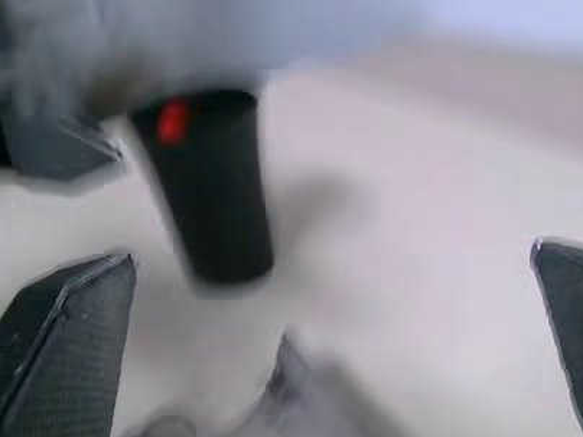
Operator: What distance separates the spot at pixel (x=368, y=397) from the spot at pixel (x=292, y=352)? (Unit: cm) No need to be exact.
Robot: 5
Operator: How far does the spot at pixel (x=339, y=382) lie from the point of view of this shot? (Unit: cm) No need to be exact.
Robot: 28
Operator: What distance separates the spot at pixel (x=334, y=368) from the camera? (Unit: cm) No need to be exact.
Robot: 29
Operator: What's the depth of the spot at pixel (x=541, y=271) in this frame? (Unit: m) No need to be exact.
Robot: 0.10
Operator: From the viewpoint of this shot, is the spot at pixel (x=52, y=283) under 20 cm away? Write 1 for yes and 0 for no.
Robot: 1
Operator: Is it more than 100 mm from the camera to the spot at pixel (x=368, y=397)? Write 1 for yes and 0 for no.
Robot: 1
